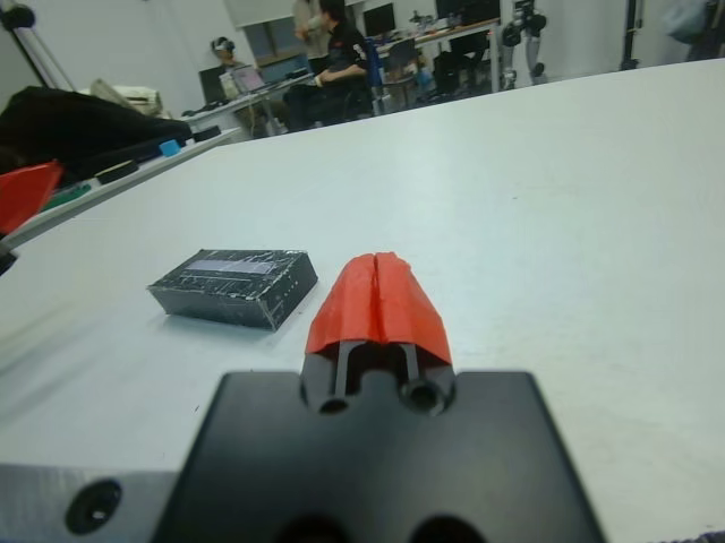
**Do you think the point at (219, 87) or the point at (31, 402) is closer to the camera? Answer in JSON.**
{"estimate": "point at (31, 402)"}

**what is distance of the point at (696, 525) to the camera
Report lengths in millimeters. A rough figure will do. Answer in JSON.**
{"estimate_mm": 87}

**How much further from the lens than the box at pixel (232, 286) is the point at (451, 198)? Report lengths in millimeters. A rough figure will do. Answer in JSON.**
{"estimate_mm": 80}

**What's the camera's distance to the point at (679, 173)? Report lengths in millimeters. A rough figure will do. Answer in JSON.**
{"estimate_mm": 241}

